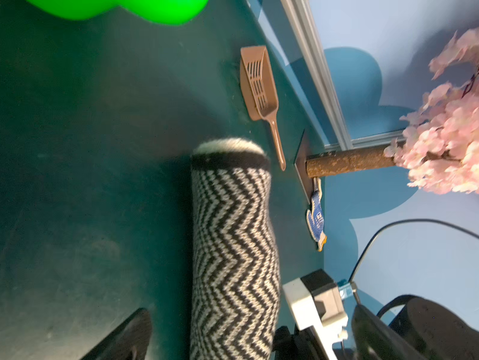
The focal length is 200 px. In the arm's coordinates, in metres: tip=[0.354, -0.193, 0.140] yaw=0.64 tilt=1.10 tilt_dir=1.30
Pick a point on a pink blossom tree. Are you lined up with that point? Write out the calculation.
Pink blossom tree: at (471, 148)
Where the gripper would land if lowered straight down: (252, 302)
Error right in the image ≈ 0.380 m
Error up in the image ≈ 0.136 m
Image right, in the arm's axes = (cos(yaw), sin(yaw)) = (cos(0.64), sin(0.64)) = (0.802, 0.597)
Image up, in the arm's axes = (-sin(yaw), cos(yaw)) = (-0.597, 0.802)
Move = error right × image right + error up × image up = 0.380 × (0.802, 0.597) + 0.136 × (-0.597, 0.802) = (0.224, 0.336) m
Goal = tip + move = (0.354, -0.193) + (0.224, 0.336) = (0.578, 0.143) m
Length of the move = √(0.224² + 0.336²) = 0.404 m
Lined up (within 0.02 m)? 0.404 ≥ 0.02, so no
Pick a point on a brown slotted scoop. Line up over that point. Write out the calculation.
Brown slotted scoop: at (257, 80)
Where the gripper would land if lowered straight down: (252, 302)
Error right in the image ≈ 0.177 m
Error up in the image ≈ 0.236 m
Image right, in the arm's axes = (cos(yaw), sin(yaw)) = (cos(0.64), sin(0.64)) = (0.802, 0.597)
Image up, in the arm's axes = (-sin(yaw), cos(yaw)) = (-0.597, 0.802)
Move = error right × image right + error up × image up = 0.177 × (0.802, 0.597) + 0.236 × (-0.597, 0.802) = (0.001, 0.295) m
Goal = tip + move = (0.354, -0.193) + (0.001, 0.295) = (0.355, 0.102) m
Length of the move = √(0.001² + 0.295²) = 0.295 m
Lined up to begin with (within 0.02 m)? 0.295 ≥ 0.02, so no
